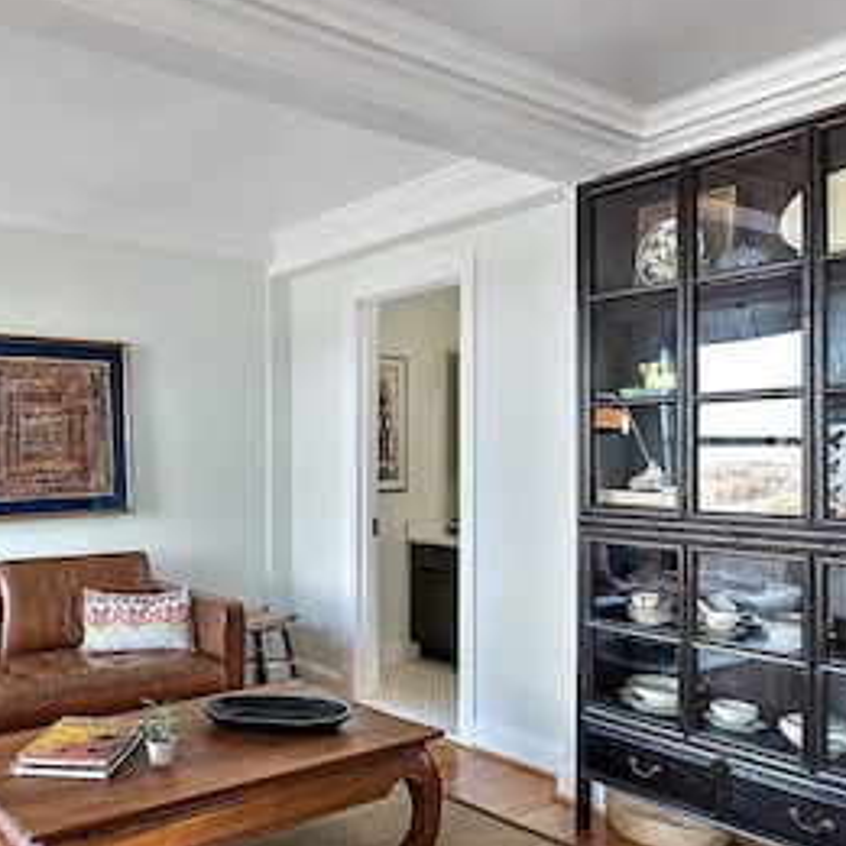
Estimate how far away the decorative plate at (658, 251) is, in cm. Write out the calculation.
Edges: (659, 219), (660, 285)
Real size ~ 22.3 cm
Size in the image = sqrt((660 - 659)**2 + (285 - 219)**2) = 66 px
Focal length ~ 920 px
Depth = focal length * real size / size in the image = 920 * 22.3 / 66 = 310.8 cm
